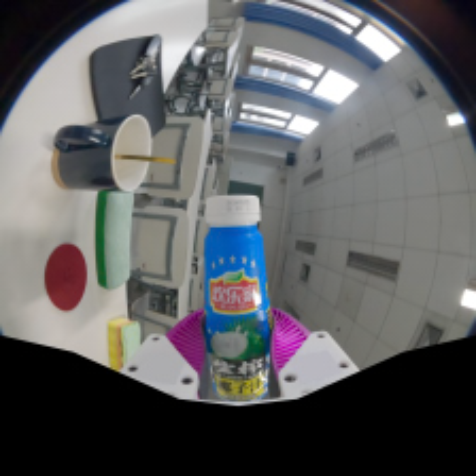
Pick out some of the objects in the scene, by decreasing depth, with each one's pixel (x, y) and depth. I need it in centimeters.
- white chair: [160, 234], 95.1 cm
- white chair: [185, 141], 83.9 cm
- green sponge: [130, 334], 28.3 cm
- green sponge: [113, 211], 23.7 cm

